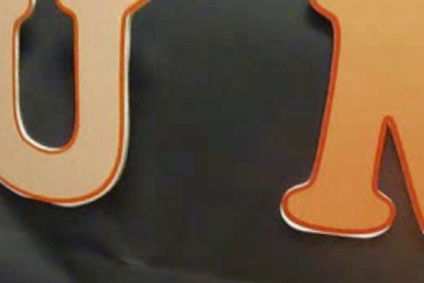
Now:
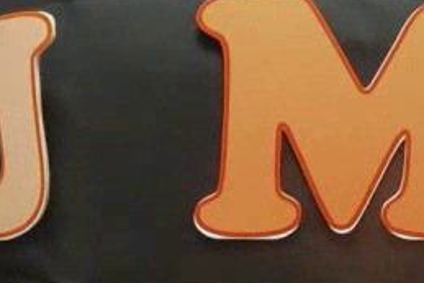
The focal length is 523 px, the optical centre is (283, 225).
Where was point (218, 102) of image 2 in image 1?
[323, 86]
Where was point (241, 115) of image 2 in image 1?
[346, 102]
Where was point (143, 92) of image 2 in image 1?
[241, 67]
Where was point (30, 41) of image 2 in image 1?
out of view
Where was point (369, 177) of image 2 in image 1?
out of view
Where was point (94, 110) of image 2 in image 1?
[185, 80]
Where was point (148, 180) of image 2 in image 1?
[235, 162]
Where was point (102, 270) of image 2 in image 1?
[172, 251]
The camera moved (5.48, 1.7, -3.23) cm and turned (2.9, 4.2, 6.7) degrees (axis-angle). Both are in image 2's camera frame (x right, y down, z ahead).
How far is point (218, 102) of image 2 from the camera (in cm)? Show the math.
Match in image 1: (323, 86)
Lens distortion: too large to triangulate
Depth: about 54.8 cm
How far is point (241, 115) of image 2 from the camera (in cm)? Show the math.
Match in image 1: (346, 102)
Lens distortion: too large to triangulate
Depth: about 54.4 cm
